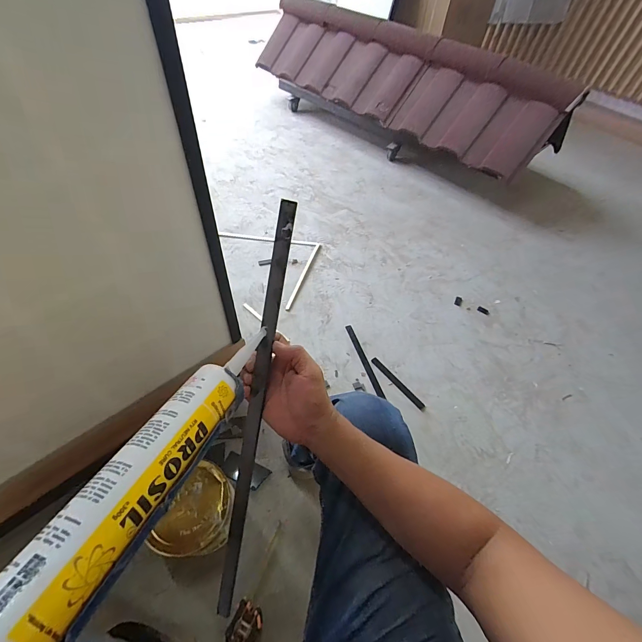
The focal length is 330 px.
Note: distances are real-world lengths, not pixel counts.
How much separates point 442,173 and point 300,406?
1681 mm

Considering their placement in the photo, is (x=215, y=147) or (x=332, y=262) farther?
(x=215, y=147)

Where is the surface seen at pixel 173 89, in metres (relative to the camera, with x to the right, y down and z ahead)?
(-0.185, -0.291, 0.416)

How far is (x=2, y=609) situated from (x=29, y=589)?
0.035ft

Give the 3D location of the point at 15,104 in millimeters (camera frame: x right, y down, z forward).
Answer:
(-318, -225, 344)

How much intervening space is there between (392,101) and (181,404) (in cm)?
190.9

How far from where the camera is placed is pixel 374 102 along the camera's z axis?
5.736 feet

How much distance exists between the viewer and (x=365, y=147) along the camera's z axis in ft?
6.107

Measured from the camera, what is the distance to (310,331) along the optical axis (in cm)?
113.1

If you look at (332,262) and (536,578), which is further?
(332,262)

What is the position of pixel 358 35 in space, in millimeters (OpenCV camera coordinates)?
(197, -1513, 1751)

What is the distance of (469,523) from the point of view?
0.350 metres

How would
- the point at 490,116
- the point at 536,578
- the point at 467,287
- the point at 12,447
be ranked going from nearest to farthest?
the point at 536,578
the point at 12,447
the point at 467,287
the point at 490,116

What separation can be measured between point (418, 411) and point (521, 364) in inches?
16.57

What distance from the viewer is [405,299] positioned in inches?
49.39

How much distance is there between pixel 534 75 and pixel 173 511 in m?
1.909

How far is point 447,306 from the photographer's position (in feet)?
4.045

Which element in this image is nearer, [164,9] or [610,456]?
[164,9]

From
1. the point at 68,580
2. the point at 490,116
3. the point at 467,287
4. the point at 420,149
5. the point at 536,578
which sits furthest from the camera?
the point at 420,149

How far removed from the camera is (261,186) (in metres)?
1.653

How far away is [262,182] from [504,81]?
115.5cm

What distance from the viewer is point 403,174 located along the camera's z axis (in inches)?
69.46

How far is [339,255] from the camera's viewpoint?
137.0 cm
